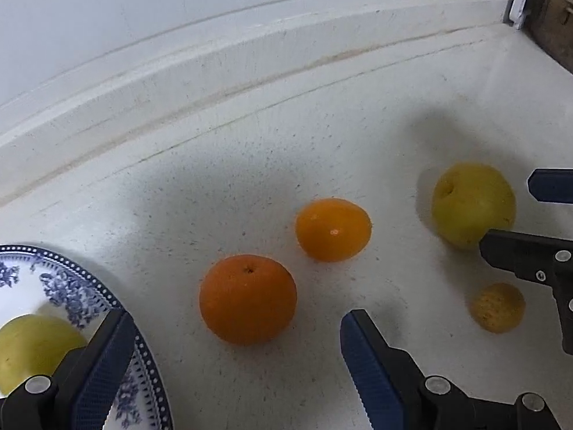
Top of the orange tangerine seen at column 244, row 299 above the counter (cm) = 3.2
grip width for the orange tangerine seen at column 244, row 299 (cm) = 3.8
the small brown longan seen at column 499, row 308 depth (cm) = 12.9
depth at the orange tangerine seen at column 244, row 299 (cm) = 13.2
